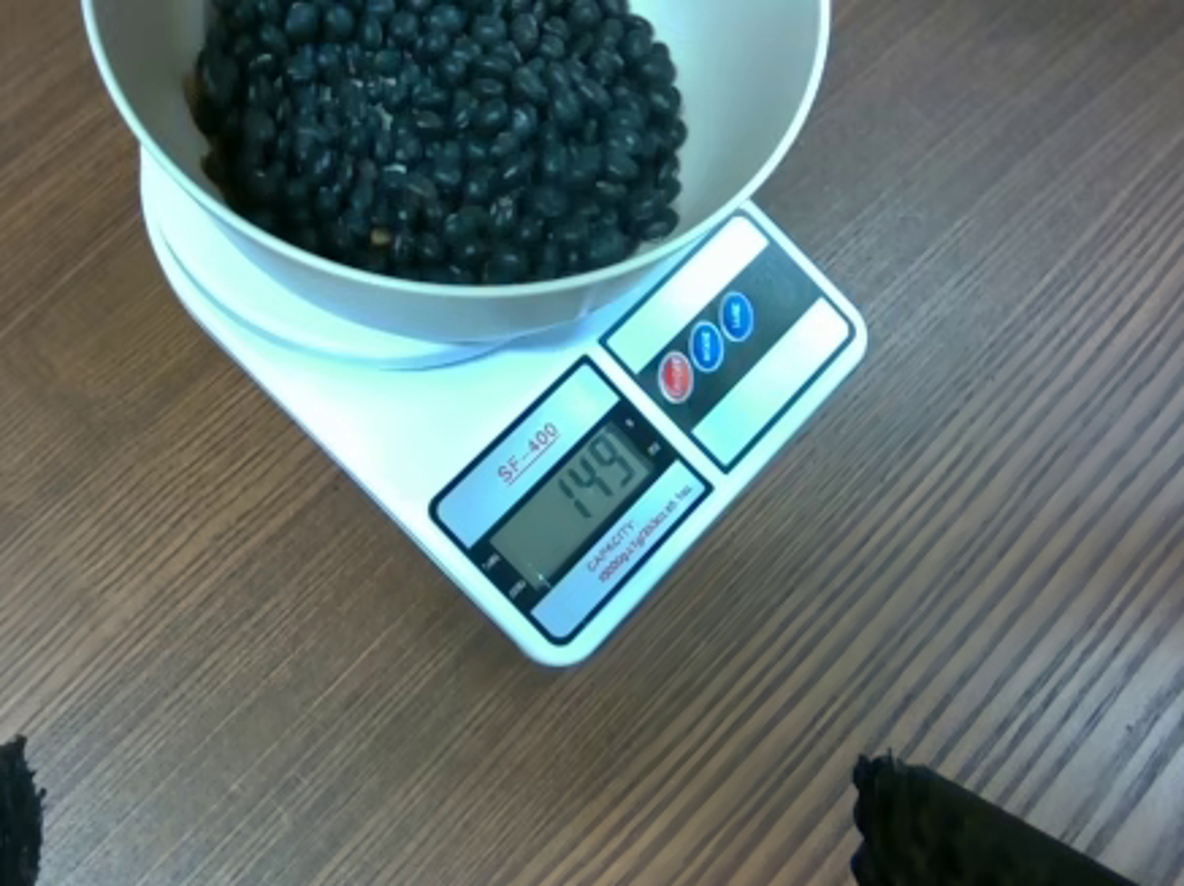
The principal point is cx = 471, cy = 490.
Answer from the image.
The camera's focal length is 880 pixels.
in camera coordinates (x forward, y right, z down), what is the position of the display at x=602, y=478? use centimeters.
(25.7, 3.9, -0.4)
